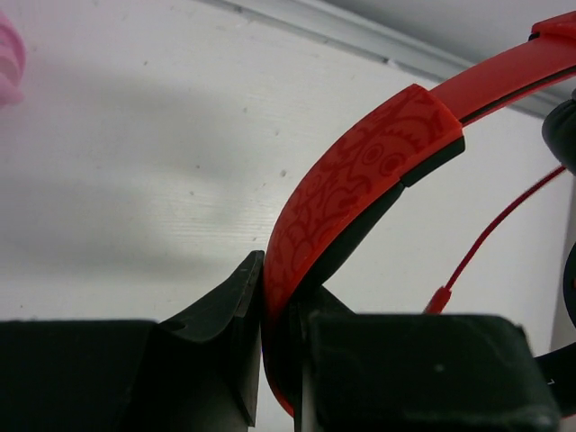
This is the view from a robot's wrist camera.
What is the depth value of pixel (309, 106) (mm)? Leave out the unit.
417
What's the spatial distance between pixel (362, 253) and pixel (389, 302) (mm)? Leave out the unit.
90
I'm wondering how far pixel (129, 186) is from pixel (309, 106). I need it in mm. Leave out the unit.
220
